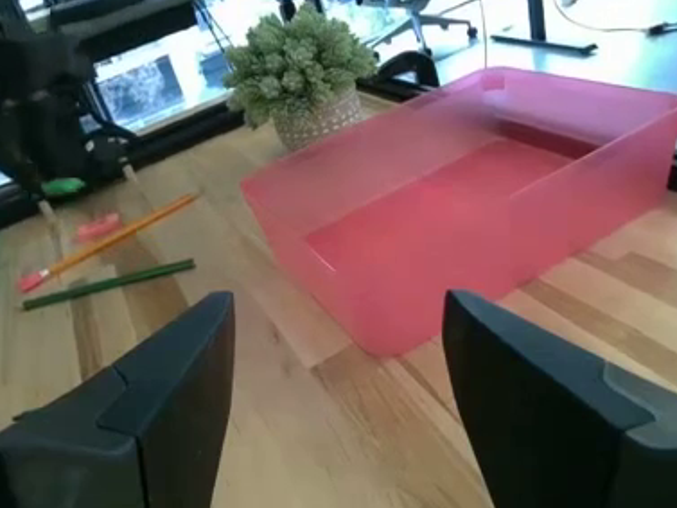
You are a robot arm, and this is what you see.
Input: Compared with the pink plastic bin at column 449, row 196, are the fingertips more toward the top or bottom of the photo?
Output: bottom
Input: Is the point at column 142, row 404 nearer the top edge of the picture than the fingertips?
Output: no
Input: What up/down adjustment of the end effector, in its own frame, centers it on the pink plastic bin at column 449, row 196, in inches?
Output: 3.8 inches down
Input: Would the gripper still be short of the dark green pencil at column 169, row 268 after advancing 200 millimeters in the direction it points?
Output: yes
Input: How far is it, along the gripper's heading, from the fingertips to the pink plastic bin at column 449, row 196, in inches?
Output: 13.8 inches
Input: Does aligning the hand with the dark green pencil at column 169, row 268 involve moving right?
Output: no
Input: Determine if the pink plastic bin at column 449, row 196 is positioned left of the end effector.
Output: no
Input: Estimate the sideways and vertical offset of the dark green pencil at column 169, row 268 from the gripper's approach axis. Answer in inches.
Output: 4.5 inches left and 6.2 inches down
